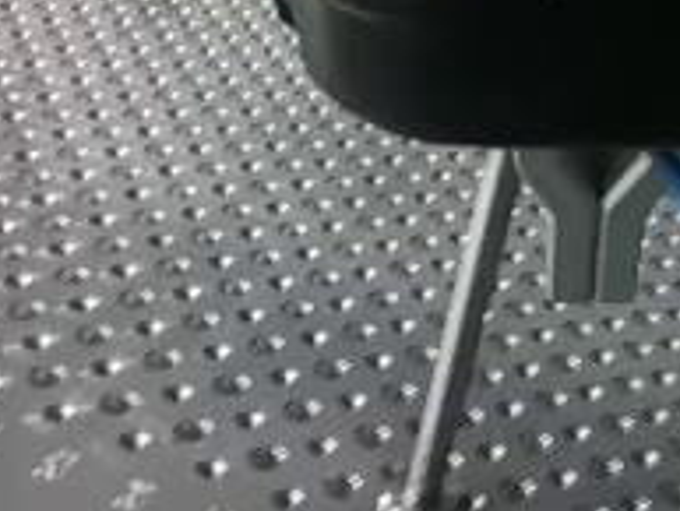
Question: From where the camera stands, is the spot at pixel (51, 410) or the slim metal upright post at pixel (452, 368) closer?
Answer: The slim metal upright post at pixel (452, 368) sits closer.

Question: From where the camera stands, is the spot at pixel (227, 40) or the spot at pixel (438, 244) closer?
Answer: The spot at pixel (438, 244) sits closer.

Question: Estimate the distance between the camera and the spot at pixel (396, 333).
Answer: Approximately 321mm.

